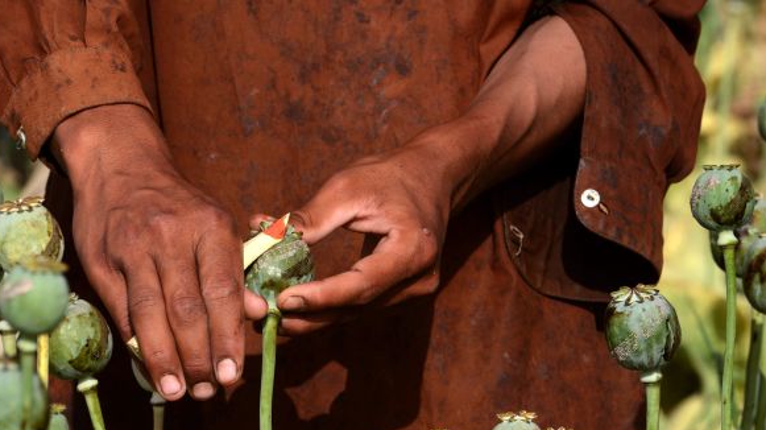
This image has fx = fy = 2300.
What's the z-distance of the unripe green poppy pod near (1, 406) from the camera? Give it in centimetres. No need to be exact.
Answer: 104 centimetres.
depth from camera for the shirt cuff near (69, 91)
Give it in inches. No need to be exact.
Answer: 58 inches.
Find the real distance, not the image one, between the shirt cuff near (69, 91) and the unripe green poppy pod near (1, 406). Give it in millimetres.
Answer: 469 millimetres.
